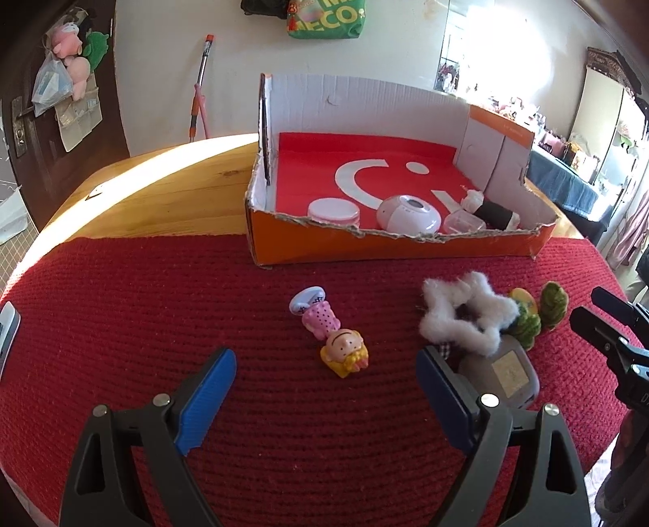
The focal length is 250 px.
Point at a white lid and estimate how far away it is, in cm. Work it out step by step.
Pixel: (333, 211)
Endpoints: (307, 208), (359, 214)
Size in pixels = sqrt((359 - 307)^2 + (214 - 208)^2) = 52 px
Physical size: about 3.8 cm
Depth = focal length * physical size / size in pixels = 250 * 3.8 / 52 = 18.3 cm
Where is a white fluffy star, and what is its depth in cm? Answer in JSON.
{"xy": [467, 314], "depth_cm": 13.5}
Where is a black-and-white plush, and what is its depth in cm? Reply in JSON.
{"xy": [491, 207], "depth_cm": 19.7}
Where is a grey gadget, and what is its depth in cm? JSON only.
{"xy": [505, 373], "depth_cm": 10.1}
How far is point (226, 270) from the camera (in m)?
0.159
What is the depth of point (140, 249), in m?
0.168
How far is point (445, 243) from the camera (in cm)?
15.5
